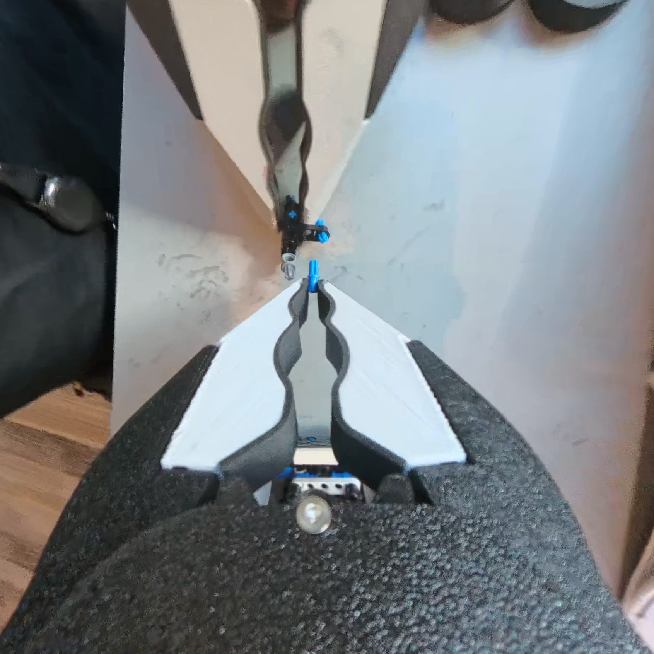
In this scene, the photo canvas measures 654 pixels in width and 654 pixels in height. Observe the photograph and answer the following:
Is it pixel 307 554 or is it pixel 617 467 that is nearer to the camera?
pixel 307 554

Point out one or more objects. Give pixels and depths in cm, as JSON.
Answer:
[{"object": "blue pin", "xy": [312, 274], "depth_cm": 14.7}]

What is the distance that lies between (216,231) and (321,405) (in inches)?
4.81

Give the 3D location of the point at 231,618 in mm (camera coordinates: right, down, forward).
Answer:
(-13, 38, 42)

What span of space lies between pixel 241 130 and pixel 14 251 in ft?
0.528

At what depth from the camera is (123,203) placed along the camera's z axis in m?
0.185

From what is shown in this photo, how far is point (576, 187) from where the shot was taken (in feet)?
0.484

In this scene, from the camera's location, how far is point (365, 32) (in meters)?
0.096

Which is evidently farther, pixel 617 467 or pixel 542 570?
pixel 617 467

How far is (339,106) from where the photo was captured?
0.365ft

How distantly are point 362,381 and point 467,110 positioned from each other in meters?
0.147

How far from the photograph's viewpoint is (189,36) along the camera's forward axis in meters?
0.092

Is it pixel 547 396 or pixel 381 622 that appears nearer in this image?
pixel 381 622

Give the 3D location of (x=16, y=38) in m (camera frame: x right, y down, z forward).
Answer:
(-0.174, -0.162, 0.161)

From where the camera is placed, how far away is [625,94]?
137mm

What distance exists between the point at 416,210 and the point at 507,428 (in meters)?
0.121

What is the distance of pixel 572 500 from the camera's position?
17.6 centimetres

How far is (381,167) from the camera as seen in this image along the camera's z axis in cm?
15.9
